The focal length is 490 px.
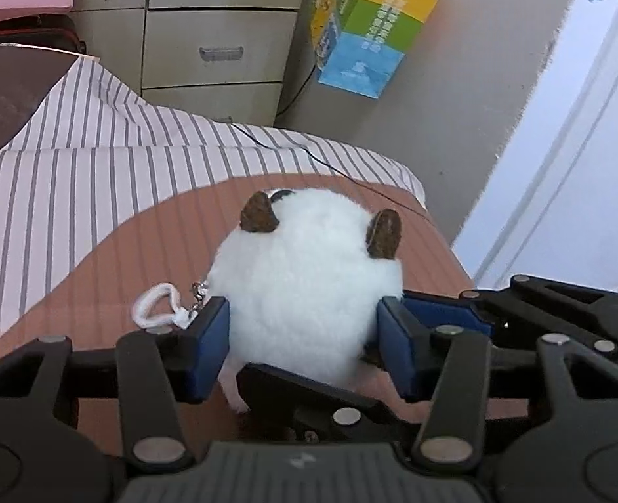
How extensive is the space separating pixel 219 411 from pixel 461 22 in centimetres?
59.3

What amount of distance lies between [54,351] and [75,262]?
160 mm

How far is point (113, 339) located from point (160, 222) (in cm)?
8.3

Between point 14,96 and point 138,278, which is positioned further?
point 14,96

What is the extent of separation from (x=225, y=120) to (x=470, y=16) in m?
0.722

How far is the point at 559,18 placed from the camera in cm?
44.6

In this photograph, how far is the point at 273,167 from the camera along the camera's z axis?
1.075 ft

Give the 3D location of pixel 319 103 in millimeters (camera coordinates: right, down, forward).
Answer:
(24, -320, 1029)

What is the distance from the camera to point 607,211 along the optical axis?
2.438 ft

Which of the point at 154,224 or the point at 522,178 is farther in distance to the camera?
the point at 522,178

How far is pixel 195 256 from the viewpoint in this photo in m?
0.258

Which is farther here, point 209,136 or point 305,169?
point 209,136

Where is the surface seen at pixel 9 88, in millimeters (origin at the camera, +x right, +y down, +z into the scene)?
(-267, -137, 357)

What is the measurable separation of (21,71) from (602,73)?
0.658 meters

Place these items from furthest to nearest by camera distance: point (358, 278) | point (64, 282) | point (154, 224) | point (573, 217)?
point (573, 217) > point (154, 224) > point (64, 282) > point (358, 278)

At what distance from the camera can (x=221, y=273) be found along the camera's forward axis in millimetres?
163

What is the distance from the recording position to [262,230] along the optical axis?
0.534ft

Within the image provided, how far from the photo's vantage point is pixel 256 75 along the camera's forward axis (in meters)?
1.096

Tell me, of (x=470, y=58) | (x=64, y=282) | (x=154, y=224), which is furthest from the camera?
(x=470, y=58)

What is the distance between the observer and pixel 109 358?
96 millimetres

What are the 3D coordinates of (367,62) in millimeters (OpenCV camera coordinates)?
(86, -270, 664)

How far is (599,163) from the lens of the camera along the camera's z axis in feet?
2.089

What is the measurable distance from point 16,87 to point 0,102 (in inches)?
0.94
